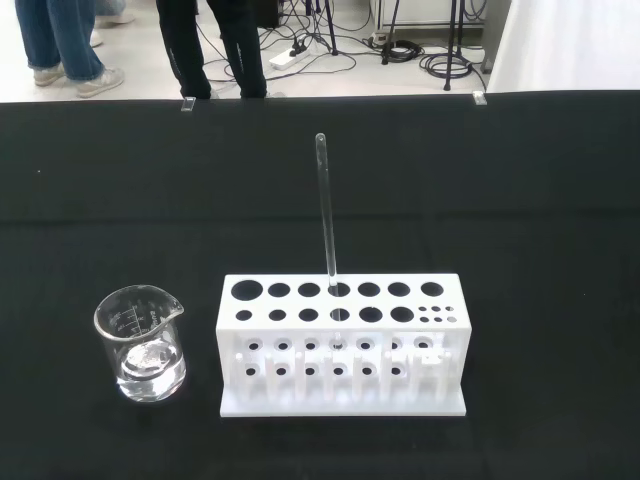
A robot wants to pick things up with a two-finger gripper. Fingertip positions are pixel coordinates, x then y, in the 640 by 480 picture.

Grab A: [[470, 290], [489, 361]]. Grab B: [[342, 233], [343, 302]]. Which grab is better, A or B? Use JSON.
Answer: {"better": "B", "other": "misses"}

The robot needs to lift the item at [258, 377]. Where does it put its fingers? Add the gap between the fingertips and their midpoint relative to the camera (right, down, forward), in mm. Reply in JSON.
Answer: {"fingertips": [[308, 182], [312, 155]], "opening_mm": 40, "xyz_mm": [-10, -60, 504]}

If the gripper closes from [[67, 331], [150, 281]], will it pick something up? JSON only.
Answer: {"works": false, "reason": "misses"}

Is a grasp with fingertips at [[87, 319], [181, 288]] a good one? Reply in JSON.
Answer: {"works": false, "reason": "slips"}

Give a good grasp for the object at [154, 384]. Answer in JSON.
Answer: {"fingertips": [[92, 346], [191, 314]]}

